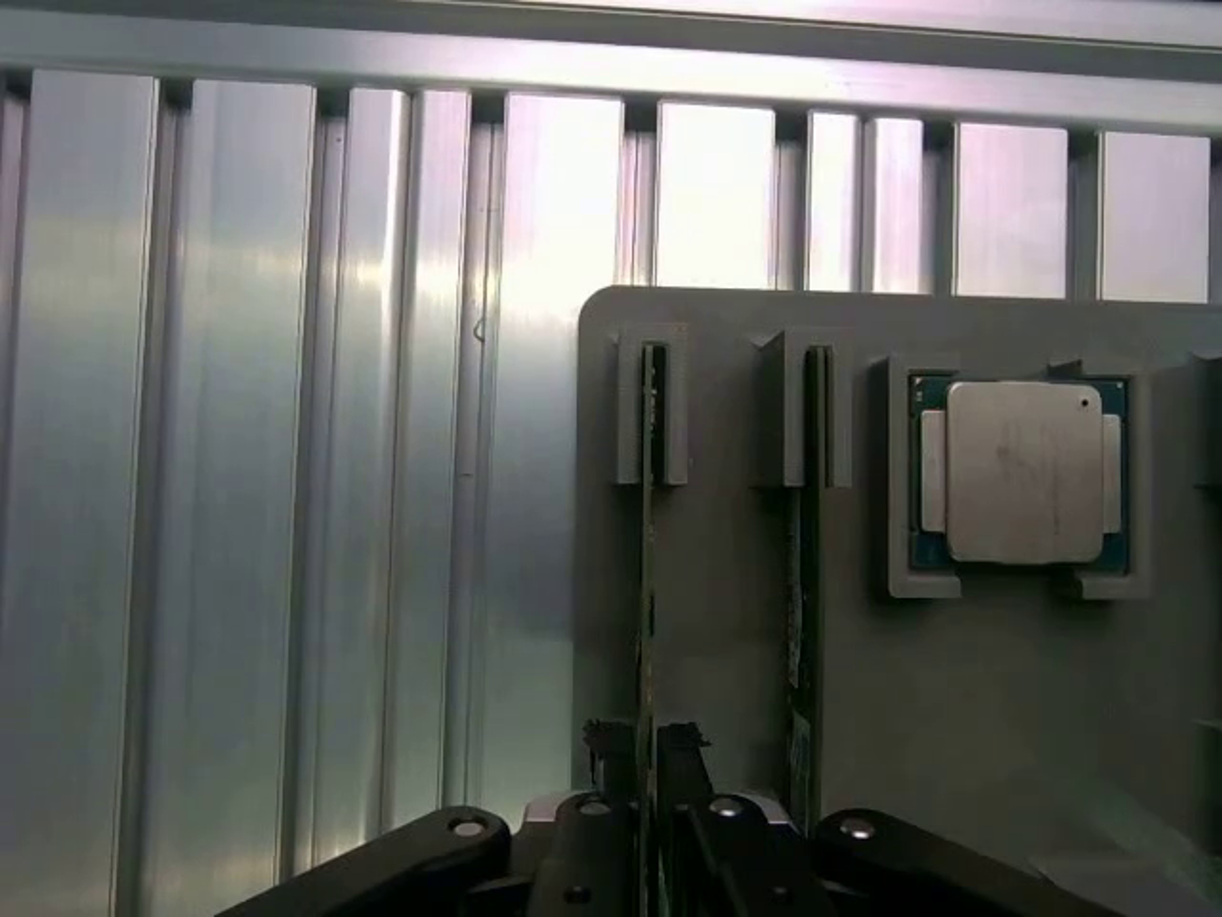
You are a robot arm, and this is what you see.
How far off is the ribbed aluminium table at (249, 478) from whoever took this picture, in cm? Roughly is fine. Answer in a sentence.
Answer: In camera coordinates, the ribbed aluminium table at (249, 478) has a depth of 19 centimetres.
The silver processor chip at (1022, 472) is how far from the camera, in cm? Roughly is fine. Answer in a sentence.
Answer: Measured from the camera, the silver processor chip at (1022, 472) is 17 centimetres away.
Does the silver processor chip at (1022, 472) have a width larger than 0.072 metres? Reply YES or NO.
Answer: NO
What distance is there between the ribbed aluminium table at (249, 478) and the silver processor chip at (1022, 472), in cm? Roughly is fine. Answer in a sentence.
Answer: The estimated distance from the silver processor chip at (1022, 472) to the ribbed aluminium table at (249, 478) is 19 centimetres.
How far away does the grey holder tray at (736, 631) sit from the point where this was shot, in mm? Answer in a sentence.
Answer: The grey holder tray at (736, 631) has a depth from the camera of 183 millimetres.
